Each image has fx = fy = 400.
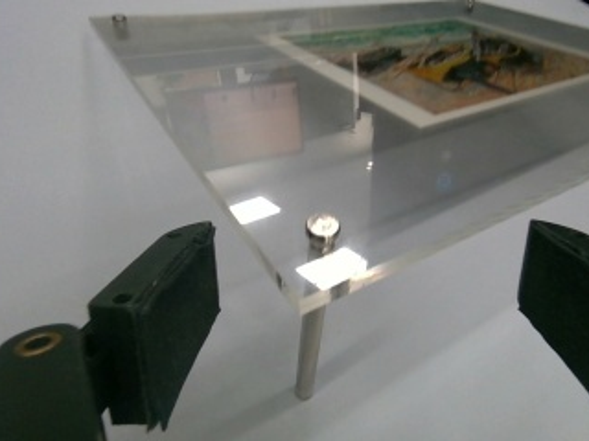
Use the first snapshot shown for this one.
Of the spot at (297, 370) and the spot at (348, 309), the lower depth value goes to the spot at (297, 370).
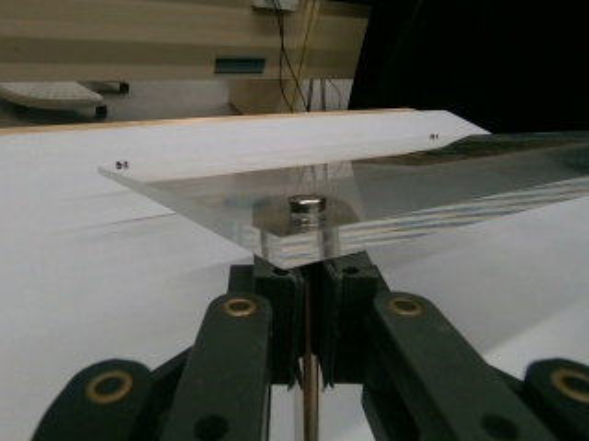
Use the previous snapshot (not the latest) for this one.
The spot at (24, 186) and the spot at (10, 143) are 2.8cm apart.
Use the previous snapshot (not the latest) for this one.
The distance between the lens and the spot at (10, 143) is 18.1cm.
